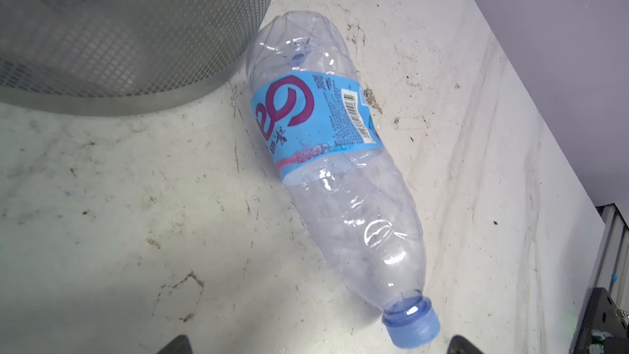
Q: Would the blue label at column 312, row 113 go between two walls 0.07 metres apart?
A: Yes.
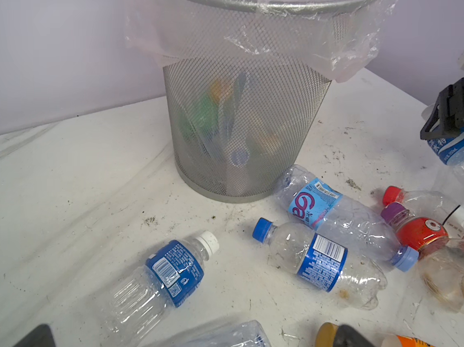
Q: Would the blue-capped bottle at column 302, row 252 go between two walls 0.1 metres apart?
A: Yes.
